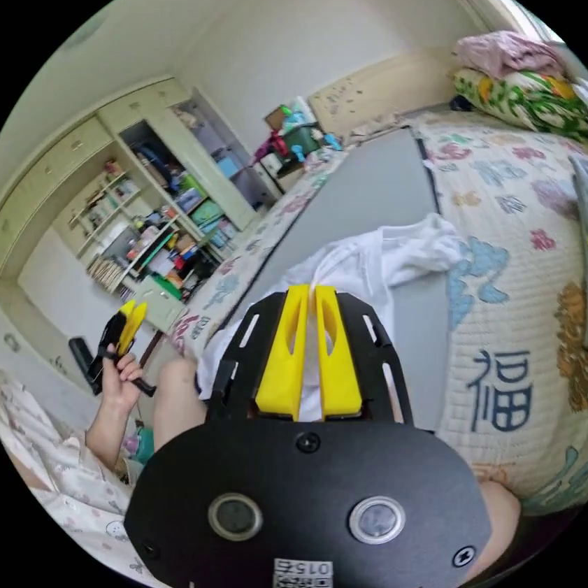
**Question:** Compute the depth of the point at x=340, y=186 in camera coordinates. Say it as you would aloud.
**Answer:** Nine hundred ninety-eight millimetres.

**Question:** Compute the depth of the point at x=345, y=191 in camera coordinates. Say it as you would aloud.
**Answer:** Eight hundred ninety-three millimetres.

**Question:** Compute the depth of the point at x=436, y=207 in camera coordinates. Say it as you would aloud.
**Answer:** Four hundred sixty-five millimetres.

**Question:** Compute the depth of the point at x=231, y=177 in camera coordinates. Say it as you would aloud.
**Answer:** Three thousand eight hundred thirty-five millimetres.

